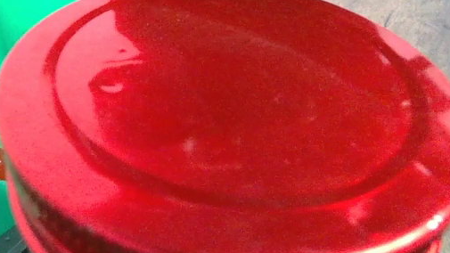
jaw tip to the round red lid at pixel [216, 126] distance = 54 mm
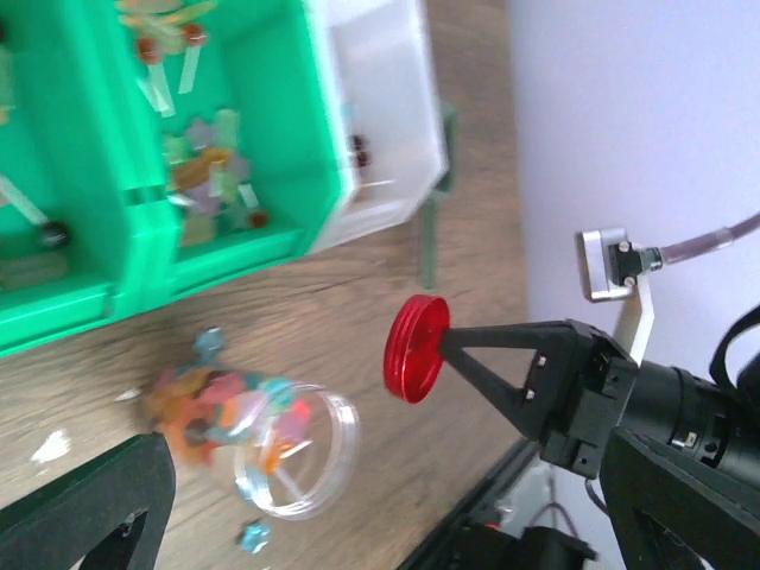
jaw tip to the jar at pixel [276, 438] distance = 168 mm
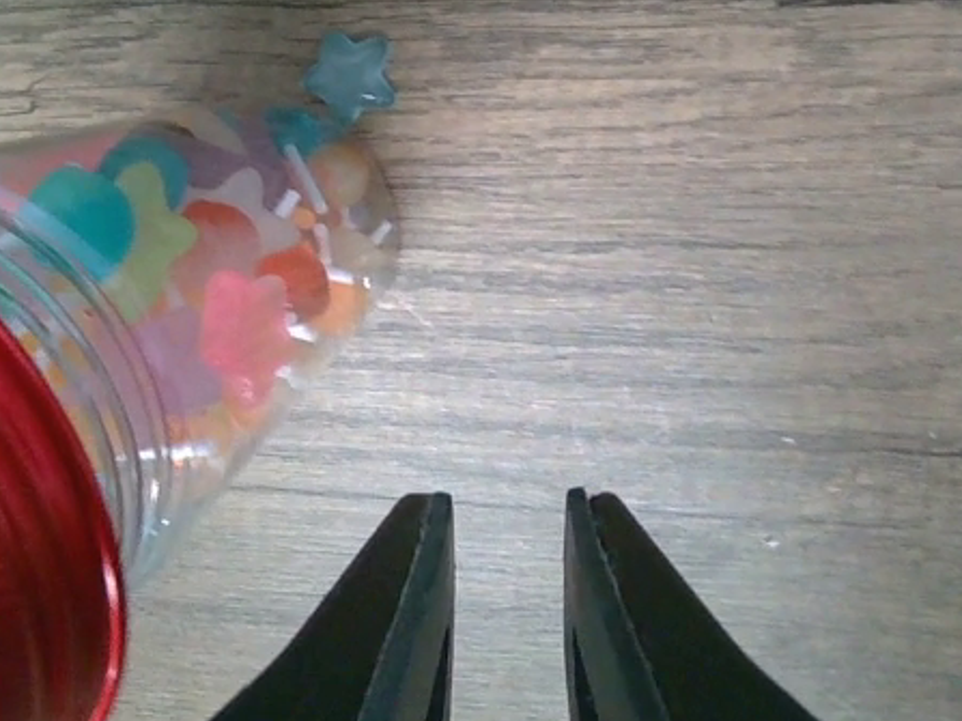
jaw tip to the jar at pixel [63, 328] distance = 54 mm
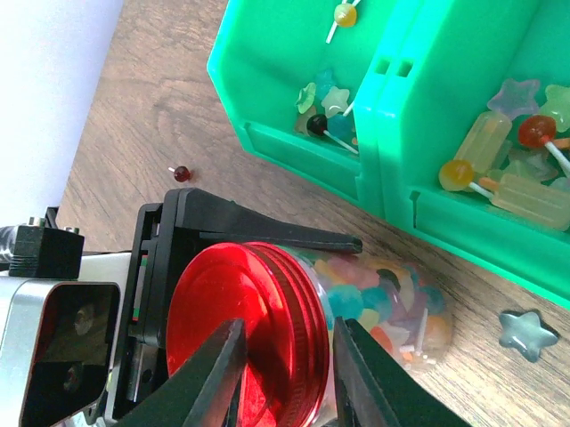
jaw tip to the green bin at pixel [422, 64] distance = 99 mm
